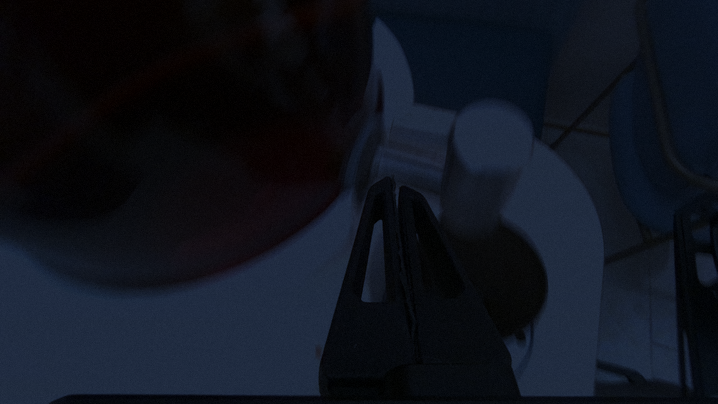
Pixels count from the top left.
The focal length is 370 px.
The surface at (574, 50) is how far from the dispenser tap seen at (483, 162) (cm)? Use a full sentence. The straight-line distance between the dispenser tap seen at (483, 162) and the surface at (574, 50) is 118.2 centimeters.
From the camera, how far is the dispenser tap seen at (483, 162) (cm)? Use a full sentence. From where the picture was taken, the dispenser tap seen at (483, 162) is about 11.1 centimeters away.
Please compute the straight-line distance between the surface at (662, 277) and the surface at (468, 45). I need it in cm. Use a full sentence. The distance from the surface at (662, 277) to the surface at (468, 45) is 86.1 centimeters.
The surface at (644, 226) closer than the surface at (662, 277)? Yes
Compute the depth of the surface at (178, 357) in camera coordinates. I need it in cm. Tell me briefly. The depth of the surface at (178, 357) is 35.8 centimeters.
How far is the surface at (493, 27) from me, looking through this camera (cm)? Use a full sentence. From the viewpoint of this photo, the surface at (493, 27) is 103.2 centimeters away.
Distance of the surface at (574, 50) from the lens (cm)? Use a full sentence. The distance from the camera to the surface at (574, 50) is 104.4 centimeters.
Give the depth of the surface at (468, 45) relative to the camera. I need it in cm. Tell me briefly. The surface at (468, 45) is at a depth of 100.8 centimeters.
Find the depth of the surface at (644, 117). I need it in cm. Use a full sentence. In this image, the depth of the surface at (644, 117) is roughly 74.9 centimeters.
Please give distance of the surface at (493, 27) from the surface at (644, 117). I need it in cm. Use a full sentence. The distance from the surface at (493, 27) to the surface at (644, 117) is 48.0 centimeters.
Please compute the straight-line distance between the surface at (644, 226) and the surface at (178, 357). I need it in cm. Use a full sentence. The 3D distance between the surface at (644, 226) and the surface at (178, 357) comes to 91.0 centimeters.
